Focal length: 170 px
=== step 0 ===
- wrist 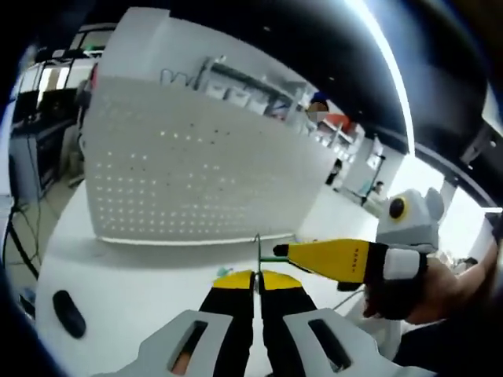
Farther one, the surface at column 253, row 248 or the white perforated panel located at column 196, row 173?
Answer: As for the surface at column 253, row 248 and the white perforated panel located at column 196, row 173, the farther away is the surface at column 253, row 248.
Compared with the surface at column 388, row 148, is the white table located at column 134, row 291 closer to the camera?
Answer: yes
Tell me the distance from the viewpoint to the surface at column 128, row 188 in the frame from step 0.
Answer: From the lens, the surface at column 128, row 188 in the frame from step 0 is about 27.7 cm away.
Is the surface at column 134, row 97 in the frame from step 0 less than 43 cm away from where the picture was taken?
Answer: yes
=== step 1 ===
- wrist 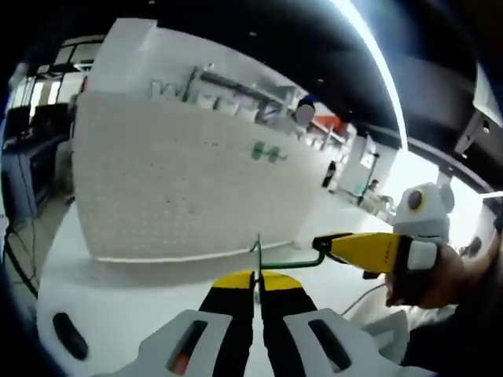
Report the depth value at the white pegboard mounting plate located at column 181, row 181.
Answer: The white pegboard mounting plate located at column 181, row 181 lies at roughly 31.2 cm from the camera.
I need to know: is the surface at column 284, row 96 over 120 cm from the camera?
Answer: yes
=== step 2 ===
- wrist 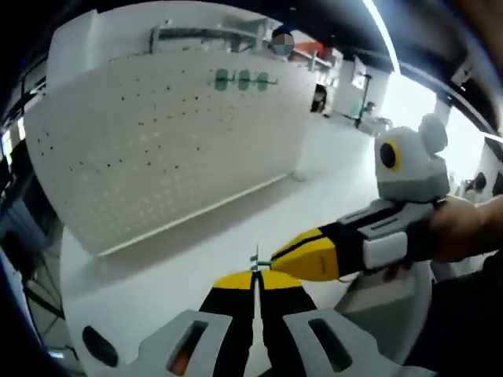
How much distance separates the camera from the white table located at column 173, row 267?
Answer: From the viewpoint of this photo, the white table located at column 173, row 267 is 30.1 cm away.
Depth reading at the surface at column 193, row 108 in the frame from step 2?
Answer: Measured from the camera, the surface at column 193, row 108 in the frame from step 2 is 26.2 cm away.
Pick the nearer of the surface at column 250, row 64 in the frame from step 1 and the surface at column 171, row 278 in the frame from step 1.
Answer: When the surface at column 250, row 64 in the frame from step 1 and the surface at column 171, row 278 in the frame from step 1 are compared by distance to the camera, the closer is the surface at column 171, row 278 in the frame from step 1.
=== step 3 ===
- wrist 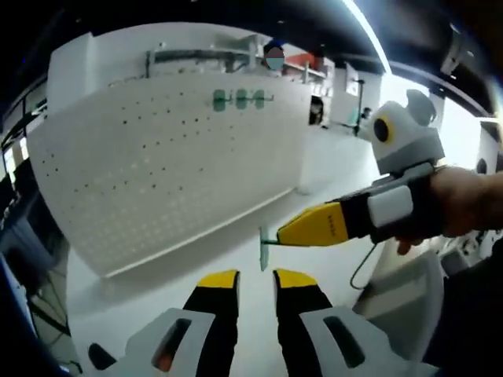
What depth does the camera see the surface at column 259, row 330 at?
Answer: From the viewpoint of this photo, the surface at column 259, row 330 is 22.2 cm away.
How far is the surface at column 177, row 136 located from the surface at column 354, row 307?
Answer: In the real scene, the surface at column 177, row 136 and the surface at column 354, row 307 are separated by 49.0 cm, point to point.
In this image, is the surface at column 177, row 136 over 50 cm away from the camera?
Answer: no
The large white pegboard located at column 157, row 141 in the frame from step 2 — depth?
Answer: The large white pegboard located at column 157, row 141 in the frame from step 2 sits 25.2 cm from the camera.
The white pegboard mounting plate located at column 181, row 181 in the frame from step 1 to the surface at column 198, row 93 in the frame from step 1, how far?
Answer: The surface at column 198, row 93 in the frame from step 1 lies at a distance from the white pegboard mounting plate located at column 181, row 181 in the frame from step 1 of about 204.8 cm.
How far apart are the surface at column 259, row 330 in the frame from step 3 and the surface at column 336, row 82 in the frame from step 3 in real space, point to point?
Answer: As the crow flies, the surface at column 259, row 330 in the frame from step 3 to the surface at column 336, row 82 in the frame from step 3 is 566.3 cm.
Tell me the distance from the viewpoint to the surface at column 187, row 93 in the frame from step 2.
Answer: From where the picture was taken, the surface at column 187, row 93 in the frame from step 2 is about 23.7 cm away.
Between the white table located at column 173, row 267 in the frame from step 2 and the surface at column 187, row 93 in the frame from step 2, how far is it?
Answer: The surface at column 187, row 93 in the frame from step 2 and the white table located at column 173, row 267 in the frame from step 2 are 34.2 cm apart.
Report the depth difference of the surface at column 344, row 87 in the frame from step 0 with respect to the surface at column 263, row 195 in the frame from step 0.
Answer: The surface at column 344, row 87 in the frame from step 0 is farther from the camera than the surface at column 263, row 195 in the frame from step 0 by 218.1 cm.
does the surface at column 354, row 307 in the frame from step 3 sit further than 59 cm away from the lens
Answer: no
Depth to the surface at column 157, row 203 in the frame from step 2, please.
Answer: The photo places the surface at column 157, row 203 in the frame from step 2 at a depth of 32.1 cm.
